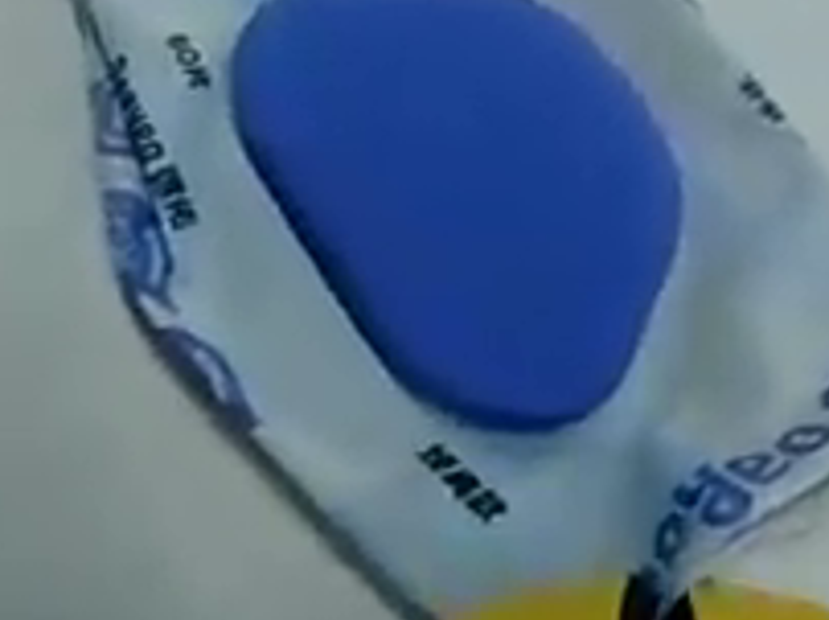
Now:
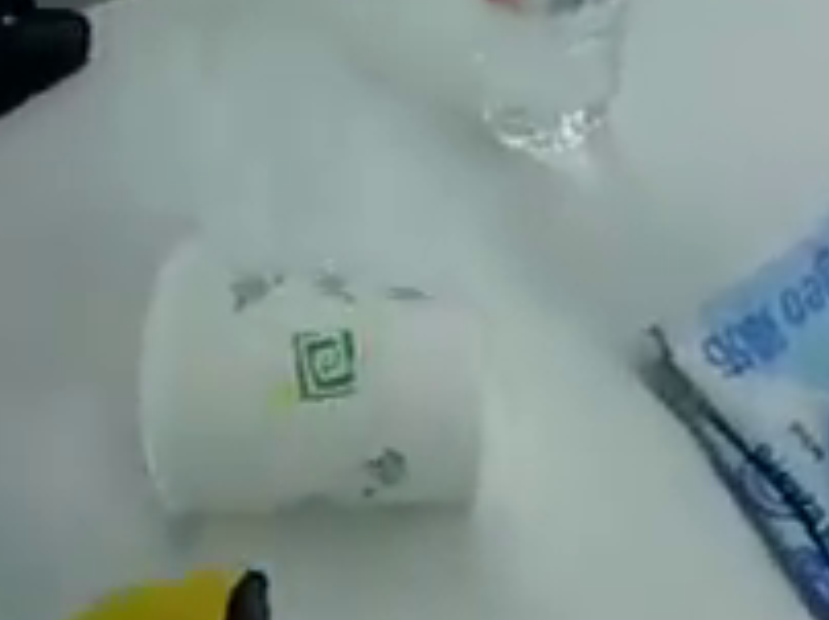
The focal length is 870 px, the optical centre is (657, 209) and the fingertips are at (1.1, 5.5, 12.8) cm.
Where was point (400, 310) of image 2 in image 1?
out of view
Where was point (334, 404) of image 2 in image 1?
out of view
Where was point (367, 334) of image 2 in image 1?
out of view
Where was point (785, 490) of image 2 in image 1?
[128, 117]
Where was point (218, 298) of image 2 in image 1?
out of view
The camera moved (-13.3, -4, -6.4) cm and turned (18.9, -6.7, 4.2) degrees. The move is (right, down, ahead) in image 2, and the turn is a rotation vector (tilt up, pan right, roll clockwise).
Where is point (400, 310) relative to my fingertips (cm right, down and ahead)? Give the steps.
Same point in image 1: out of view, so can't triangulate
Depth by eye ~ 20.5 cm
Right of the camera ~ -6.3 cm
Down from the camera ~ 2.5 cm
From the fingertips = (right, down, depth) - fingertips = (-6.3, 2.5, 20.5) - (1.1, 5.5, 12.8) = (-7.4, -3.0, 7.7) cm
Between the fingers? no
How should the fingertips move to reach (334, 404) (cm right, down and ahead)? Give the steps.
Same point in image 1: out of view, so can't triangulate
Depth by eye ~ 18.8 cm
Right of the camera ~ -7.5 cm
Down from the camera ~ 4.5 cm
From the fingertips = (right, down, depth) - fingertips = (-7.5, 4.5, 18.8) - (1.1, 5.5, 12.8) = (-8.6, -1.0, 6.0) cm
Between the fingers? no
